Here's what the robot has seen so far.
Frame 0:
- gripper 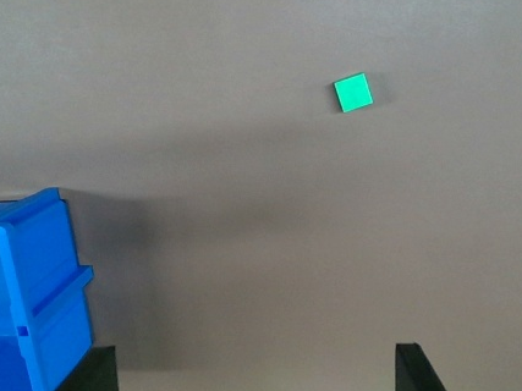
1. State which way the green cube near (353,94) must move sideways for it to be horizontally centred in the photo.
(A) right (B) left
(B)
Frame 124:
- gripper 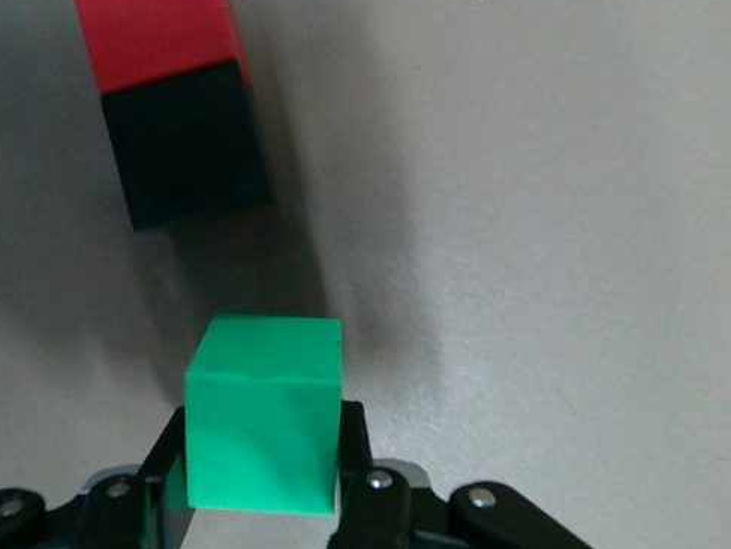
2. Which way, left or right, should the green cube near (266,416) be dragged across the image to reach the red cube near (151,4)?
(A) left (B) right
(A)
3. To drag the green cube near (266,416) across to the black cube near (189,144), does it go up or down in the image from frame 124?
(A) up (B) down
(A)
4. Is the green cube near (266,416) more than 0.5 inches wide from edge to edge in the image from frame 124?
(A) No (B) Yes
(B)
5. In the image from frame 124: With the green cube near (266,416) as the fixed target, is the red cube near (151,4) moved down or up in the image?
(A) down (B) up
(A)
